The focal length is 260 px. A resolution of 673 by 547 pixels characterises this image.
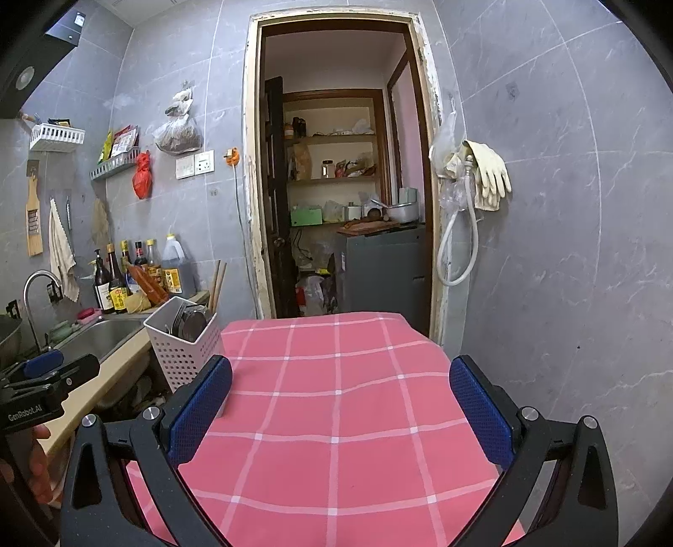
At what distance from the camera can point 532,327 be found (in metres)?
0.58

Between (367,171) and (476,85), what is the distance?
4.827ft

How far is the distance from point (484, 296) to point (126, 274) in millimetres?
1357

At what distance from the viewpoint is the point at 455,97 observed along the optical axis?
0.75 m

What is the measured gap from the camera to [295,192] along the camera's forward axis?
2129 mm

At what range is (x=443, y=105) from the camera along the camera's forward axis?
2.530 ft

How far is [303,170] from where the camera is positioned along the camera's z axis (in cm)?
202.6

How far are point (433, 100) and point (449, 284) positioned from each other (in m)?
0.73

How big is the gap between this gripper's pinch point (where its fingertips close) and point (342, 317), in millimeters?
481

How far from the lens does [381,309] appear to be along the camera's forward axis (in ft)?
4.60

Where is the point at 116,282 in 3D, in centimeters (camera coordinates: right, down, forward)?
(-82.3, -0.3, 69.8)

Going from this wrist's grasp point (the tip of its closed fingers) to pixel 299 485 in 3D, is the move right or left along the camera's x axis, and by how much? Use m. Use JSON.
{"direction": "left", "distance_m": 0.043}

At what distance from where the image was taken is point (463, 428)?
26.8 cm

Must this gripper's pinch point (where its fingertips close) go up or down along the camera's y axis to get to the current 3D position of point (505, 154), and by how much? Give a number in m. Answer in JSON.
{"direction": "up", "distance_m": 0.436}

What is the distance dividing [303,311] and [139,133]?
1561mm

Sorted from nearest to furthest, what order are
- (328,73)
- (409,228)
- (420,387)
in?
1. (420,387)
2. (409,228)
3. (328,73)

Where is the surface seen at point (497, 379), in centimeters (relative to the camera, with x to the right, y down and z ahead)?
(56.7, 33.9, 74.9)

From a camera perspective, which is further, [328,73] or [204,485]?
[328,73]

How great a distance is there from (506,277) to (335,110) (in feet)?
6.62

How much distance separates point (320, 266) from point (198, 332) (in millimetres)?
1890

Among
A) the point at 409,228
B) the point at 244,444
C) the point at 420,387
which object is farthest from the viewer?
the point at 409,228

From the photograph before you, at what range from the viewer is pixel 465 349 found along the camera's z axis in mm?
1006

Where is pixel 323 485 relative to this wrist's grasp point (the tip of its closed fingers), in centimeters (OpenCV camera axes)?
(-1.7, 18.2, 8.9)

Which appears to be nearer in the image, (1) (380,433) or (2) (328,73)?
(1) (380,433)

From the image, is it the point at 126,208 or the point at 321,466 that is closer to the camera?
the point at 321,466

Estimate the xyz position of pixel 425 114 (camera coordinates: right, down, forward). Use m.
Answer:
(0.348, -0.678, 0.832)

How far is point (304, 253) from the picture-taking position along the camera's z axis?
2245 millimetres
